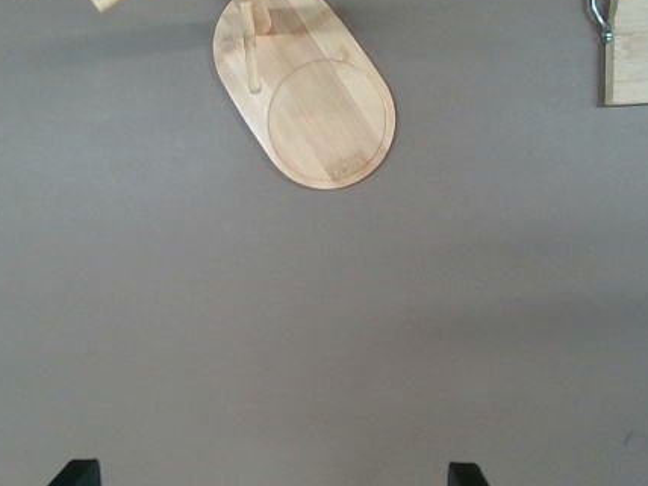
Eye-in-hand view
the point at (415, 88) depth (from camera) ... 60.7 centimetres
estimated depth of the point at (8, 183) ... 61.6 centimetres
camera range to the point at (439, 161) ... 61.4 centimetres
the point at (34, 191) z distance from camera ... 61.7 centimetres
